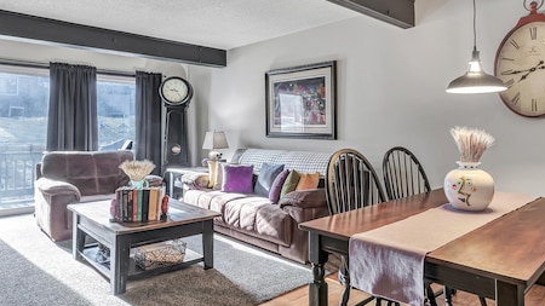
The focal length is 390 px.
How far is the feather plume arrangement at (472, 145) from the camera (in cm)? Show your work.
Endpoints: (453, 139), (495, 139)
Real size ≈ 20.4 cm
Apparent size = 495 - 453 = 42 px
Distance from the camera = focal length · real size / apparent size = 390 · 20.4 / 42 = 189.4 cm
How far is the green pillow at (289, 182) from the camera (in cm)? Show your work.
Endpoints: (295, 170), (282, 197)
Real size ≈ 30.3 cm
Apparent size = √((295 - 282)² + (197 - 170)²) = 30 px
Distance from the camera = focal length · real size / apparent size = 390 · 30.3 / 30 = 393.9 cm
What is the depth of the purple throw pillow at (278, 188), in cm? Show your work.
Endpoints: (285, 169), (272, 203)
Real size ≈ 36.6 cm
Apparent size = √((285 - 272)² + (203 - 169)²) = 36 px
Distance from the camera = focal length · real size / apparent size = 390 · 36.6 / 36 = 396.5 cm
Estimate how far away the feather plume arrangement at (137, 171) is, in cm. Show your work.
Endpoints: (119, 167), (155, 167)
Real size ≈ 28.2 cm
Apparent size = 155 - 119 = 36 px
Distance from the camera = focal length · real size / apparent size = 390 · 28.2 / 36 = 305.5 cm
